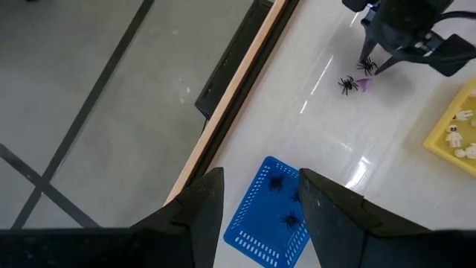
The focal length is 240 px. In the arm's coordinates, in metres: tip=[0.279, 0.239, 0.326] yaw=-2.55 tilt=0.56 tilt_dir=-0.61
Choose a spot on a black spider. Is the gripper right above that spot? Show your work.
Black spider: at (349, 85)
Where the gripper would land: (287, 177)
Offset right in the image ≈ 0.113 m
Offset up in the image ≈ 0.159 m
Image right, in the arm's axes = (cos(yaw), sin(yaw)) = (cos(-2.55), sin(-2.55)) = (-0.830, -0.558)
Image up, in the arm's axes = (-sin(yaw), cos(yaw)) = (0.558, -0.830)
Move = offset right × image right + offset up × image up = 0.113 × (-0.830, -0.558) + 0.159 × (0.558, -0.830) = (-0.005, -0.195) m
Target = tip + move = (0.279, 0.239) + (-0.005, -0.195) = (0.274, 0.044) m
Length of the move = √((-0.005)² + (-0.195)²) = 0.195 m
Lined up (within 0.02 m)? 0.195 ≥ 0.02, so no
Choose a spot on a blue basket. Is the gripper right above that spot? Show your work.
Blue basket: at (271, 241)
Where the gripper would land: (287, 177)
Offset right in the image ≈ -0.030 m
Offset up in the image ≈ -0.109 m
Image right, in the arm's axes = (cos(yaw), sin(yaw)) = (cos(-2.55), sin(-2.55)) = (-0.830, -0.558)
Image up, in the arm's axes = (-sin(yaw), cos(yaw)) = (0.558, -0.830)
Move = offset right × image right + offset up × image up = -0.030 × (-0.830, -0.558) + (-0.109) × (0.558, -0.830) = (-0.036, 0.107) m
Target = tip + move = (0.279, 0.239) + (-0.036, 0.107) = (0.243, 0.346) m
Length of the move = √((-0.036)² + 0.107²) = 0.113 m
Lined up (within 0.02 m)? 0.113 ≥ 0.02, so no
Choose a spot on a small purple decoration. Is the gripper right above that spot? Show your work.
Small purple decoration: at (364, 82)
Where the gripper would land: (287, 177)
Offset right in the image ≈ 0.137 m
Offset up in the image ≈ 0.163 m
Image right, in the arm's axes = (cos(yaw), sin(yaw)) = (cos(-2.55), sin(-2.55)) = (-0.830, -0.558)
Image up, in the arm's axes = (-sin(yaw), cos(yaw)) = (0.558, -0.830)
Move = offset right × image right + offset up × image up = 0.137 × (-0.830, -0.558) + 0.163 × (0.558, -0.830) = (-0.023, -0.212) m
Target = tip + move = (0.279, 0.239) + (-0.023, -0.212) = (0.256, 0.027) m
Length of the move = √((-0.023)² + (-0.212)²) = 0.213 m
Lined up (within 0.02 m)? 0.213 ≥ 0.02, so no
